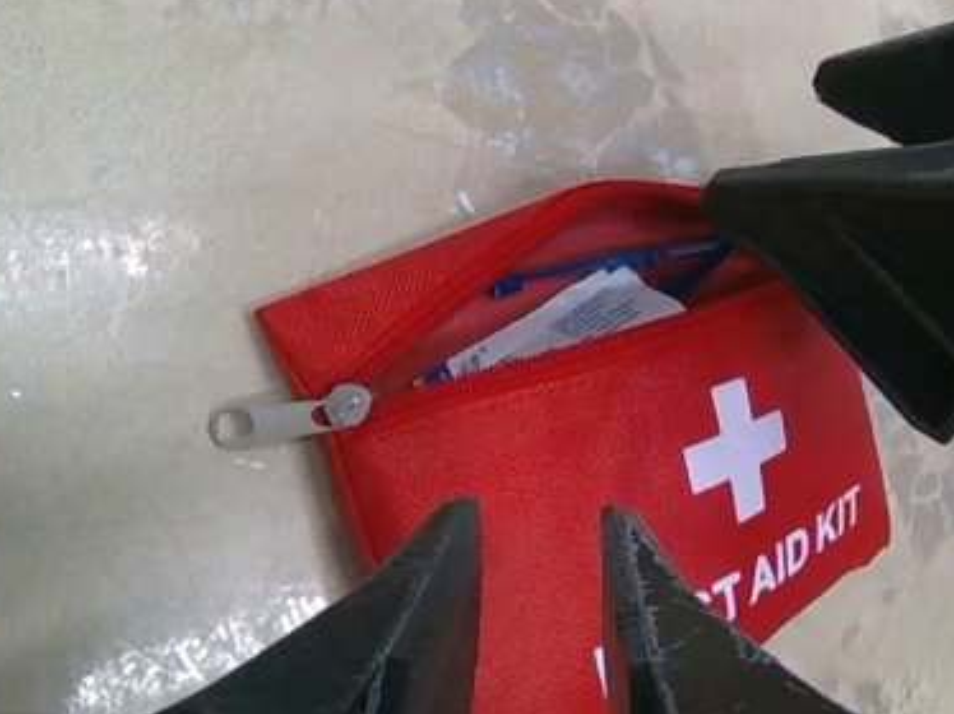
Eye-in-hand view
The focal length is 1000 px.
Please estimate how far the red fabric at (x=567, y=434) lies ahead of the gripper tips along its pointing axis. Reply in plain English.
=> Approx. 2.3 in.
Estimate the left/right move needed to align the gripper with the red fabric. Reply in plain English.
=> I'd say 0.1 in to the right.
